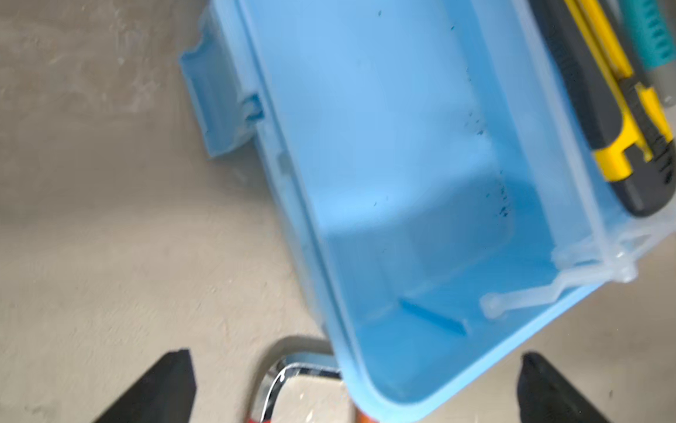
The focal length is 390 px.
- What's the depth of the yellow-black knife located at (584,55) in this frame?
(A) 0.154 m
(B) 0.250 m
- A
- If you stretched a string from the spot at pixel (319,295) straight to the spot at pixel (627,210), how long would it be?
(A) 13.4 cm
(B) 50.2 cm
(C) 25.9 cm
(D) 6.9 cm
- A
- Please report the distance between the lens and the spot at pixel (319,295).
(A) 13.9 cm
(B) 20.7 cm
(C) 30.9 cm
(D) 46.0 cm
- A
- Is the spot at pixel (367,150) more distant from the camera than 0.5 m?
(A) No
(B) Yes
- A
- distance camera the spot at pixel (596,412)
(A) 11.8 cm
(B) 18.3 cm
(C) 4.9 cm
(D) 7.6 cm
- D
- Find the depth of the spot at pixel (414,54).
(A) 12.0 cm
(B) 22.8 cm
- B
